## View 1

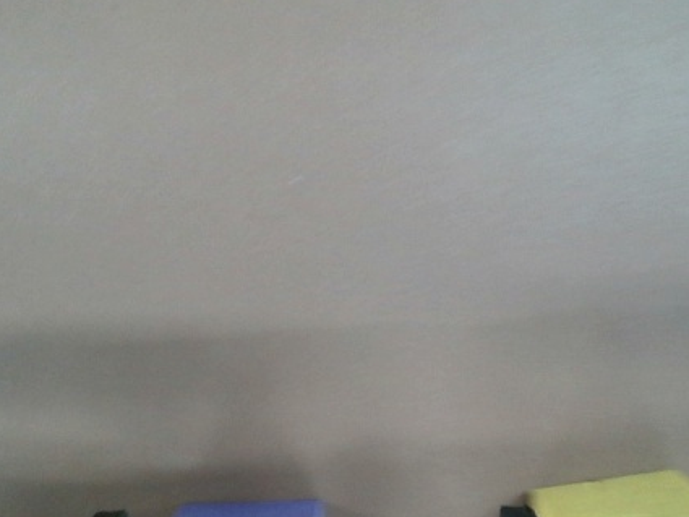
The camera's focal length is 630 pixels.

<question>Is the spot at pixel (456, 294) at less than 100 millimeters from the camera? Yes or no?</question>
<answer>no</answer>
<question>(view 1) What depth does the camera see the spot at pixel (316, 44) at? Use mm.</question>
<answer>approximately 250 millimeters</answer>
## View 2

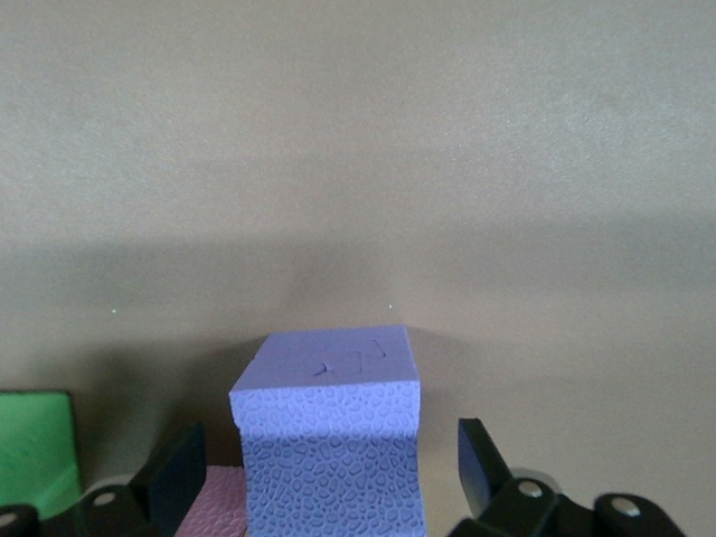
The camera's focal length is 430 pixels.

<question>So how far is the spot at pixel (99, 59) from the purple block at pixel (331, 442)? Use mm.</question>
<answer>approximately 177 millimeters</answer>
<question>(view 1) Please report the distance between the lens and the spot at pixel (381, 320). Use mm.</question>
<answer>approximately 254 millimeters</answer>
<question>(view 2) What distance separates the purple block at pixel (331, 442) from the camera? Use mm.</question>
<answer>approximately 129 millimeters</answer>
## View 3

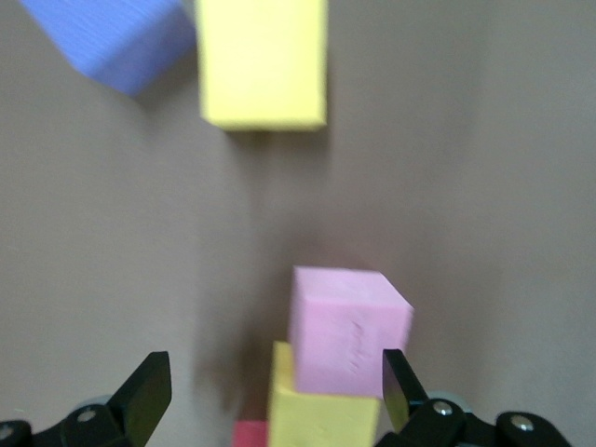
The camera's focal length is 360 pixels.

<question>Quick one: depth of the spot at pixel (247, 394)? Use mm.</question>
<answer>approximately 271 millimeters</answer>
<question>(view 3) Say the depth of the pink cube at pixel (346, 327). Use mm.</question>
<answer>approximately 187 millimeters</answer>
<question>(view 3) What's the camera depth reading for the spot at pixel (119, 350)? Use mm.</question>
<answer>approximately 256 millimeters</answer>
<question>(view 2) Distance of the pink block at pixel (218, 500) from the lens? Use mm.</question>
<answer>approximately 187 millimeters</answer>
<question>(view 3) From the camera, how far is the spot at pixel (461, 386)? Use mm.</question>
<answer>approximately 290 millimeters</answer>
